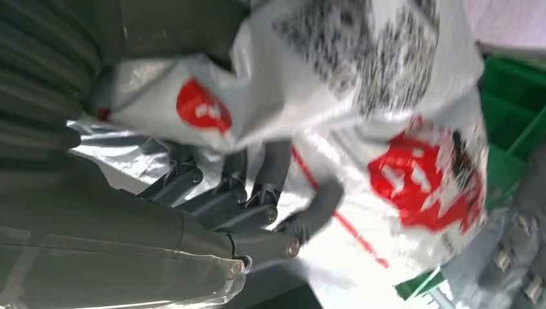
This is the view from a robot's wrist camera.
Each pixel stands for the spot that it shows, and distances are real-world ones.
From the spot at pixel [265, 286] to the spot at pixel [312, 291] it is 3.2 inches.
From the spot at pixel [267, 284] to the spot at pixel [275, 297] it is 1.5 inches.
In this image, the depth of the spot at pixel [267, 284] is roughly 15.5 inches.
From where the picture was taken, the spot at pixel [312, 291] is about 16.7 inches away.
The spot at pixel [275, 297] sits 16.3 inches from the camera.
